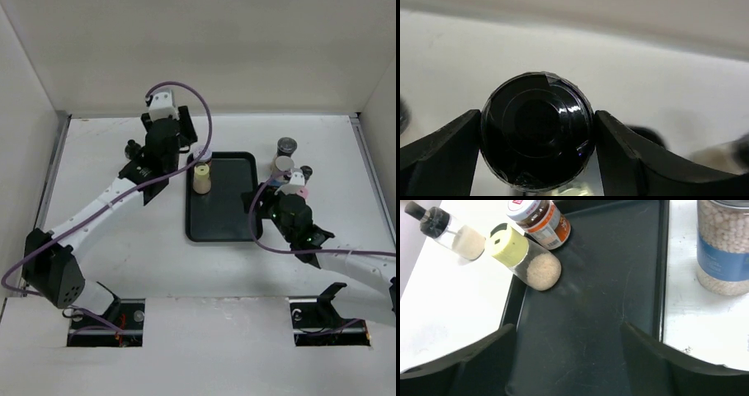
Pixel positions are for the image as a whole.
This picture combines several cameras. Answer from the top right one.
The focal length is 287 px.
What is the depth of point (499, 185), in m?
0.407
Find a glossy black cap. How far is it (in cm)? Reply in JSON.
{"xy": [536, 129], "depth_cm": 12.9}
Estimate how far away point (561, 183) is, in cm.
13.1
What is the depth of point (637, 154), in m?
0.086
